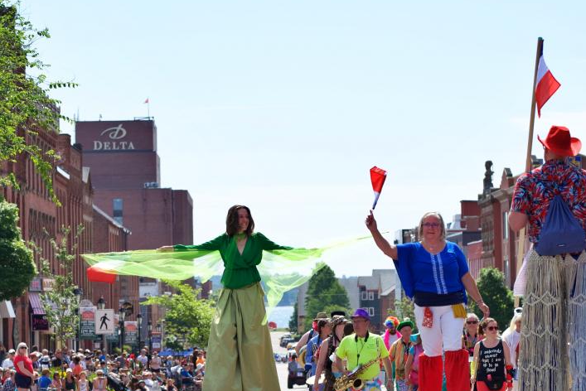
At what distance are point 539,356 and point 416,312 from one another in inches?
60.8

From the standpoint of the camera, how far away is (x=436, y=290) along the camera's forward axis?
10070mm

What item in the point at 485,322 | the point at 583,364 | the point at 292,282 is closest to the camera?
the point at 583,364

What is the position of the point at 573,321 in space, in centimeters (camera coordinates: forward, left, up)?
(853, -168, -76)

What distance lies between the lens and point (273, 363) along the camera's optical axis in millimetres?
11057

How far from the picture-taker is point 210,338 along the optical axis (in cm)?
1097

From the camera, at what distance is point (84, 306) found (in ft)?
229

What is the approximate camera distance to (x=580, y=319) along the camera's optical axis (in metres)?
8.50

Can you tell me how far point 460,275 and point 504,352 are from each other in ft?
28.4

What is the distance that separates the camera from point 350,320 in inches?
705

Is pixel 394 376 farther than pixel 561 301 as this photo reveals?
Yes

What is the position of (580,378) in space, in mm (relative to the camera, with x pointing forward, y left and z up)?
(8483, -1721, -1095)

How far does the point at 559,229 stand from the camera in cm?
861

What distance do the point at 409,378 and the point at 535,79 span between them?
27.4ft

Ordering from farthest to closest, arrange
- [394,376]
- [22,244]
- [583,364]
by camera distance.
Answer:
1. [22,244]
2. [394,376]
3. [583,364]

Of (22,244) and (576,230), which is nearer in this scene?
(576,230)

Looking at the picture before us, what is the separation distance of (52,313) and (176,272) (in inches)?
2303

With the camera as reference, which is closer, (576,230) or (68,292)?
(576,230)

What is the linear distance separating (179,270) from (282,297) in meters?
0.94

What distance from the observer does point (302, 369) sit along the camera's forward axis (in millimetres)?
64858

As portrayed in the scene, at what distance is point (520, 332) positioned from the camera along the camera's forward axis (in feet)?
28.4

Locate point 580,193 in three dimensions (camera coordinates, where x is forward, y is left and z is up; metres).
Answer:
(8.76, -1.77, 0.01)

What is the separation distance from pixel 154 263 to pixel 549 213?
14.0ft
